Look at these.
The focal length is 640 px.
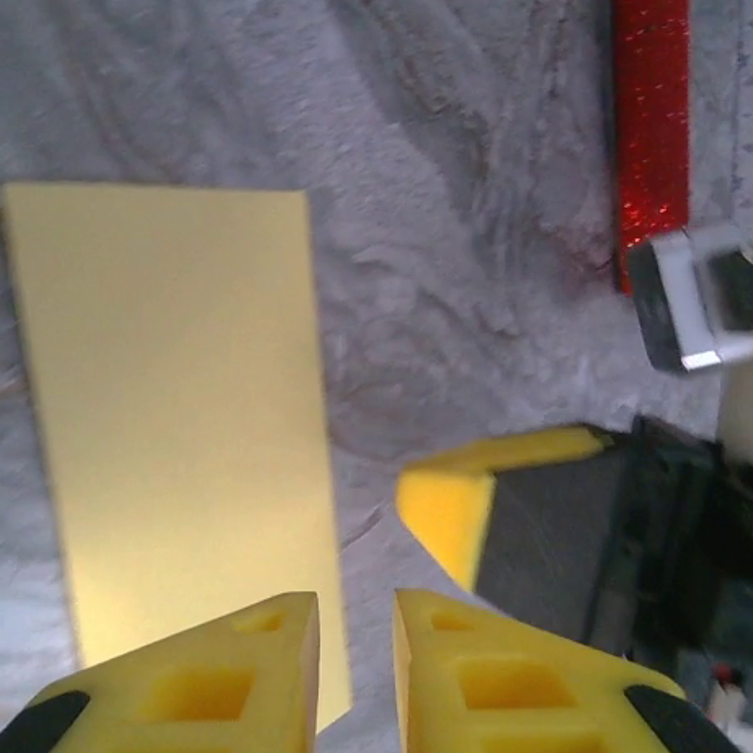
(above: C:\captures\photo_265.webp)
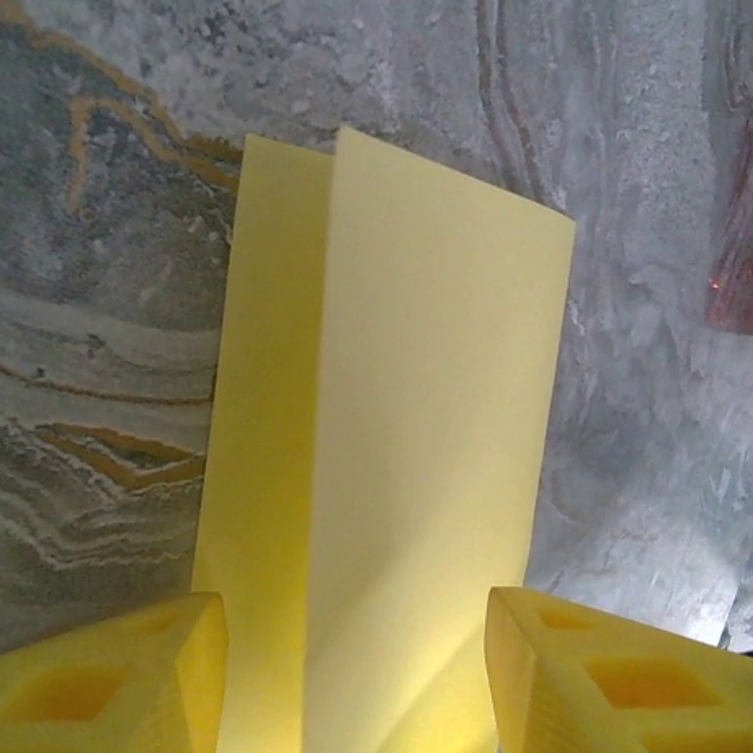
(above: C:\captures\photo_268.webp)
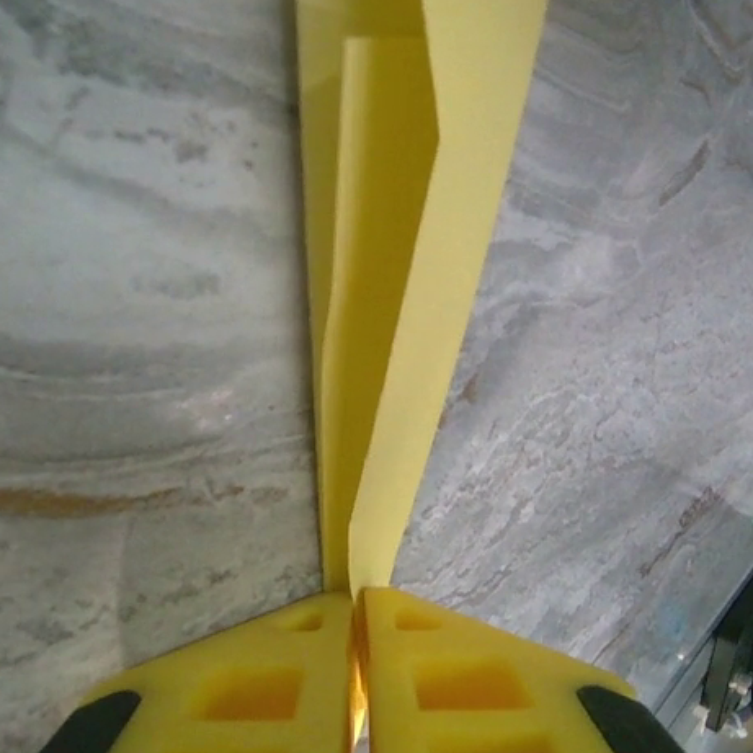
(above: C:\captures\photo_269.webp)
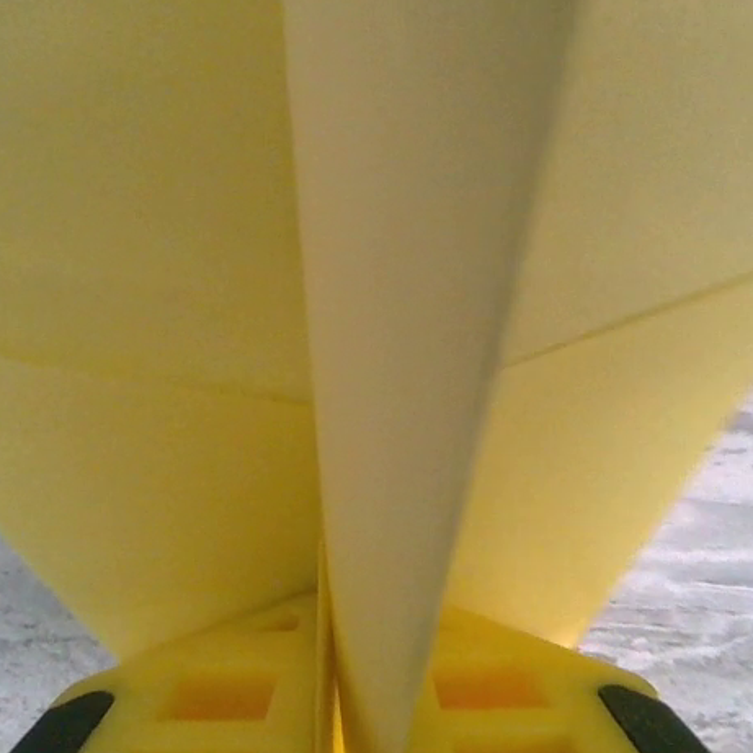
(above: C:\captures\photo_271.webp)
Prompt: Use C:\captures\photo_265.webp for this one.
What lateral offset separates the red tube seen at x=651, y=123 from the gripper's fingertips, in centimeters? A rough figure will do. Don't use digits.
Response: right: seventeen centimetres

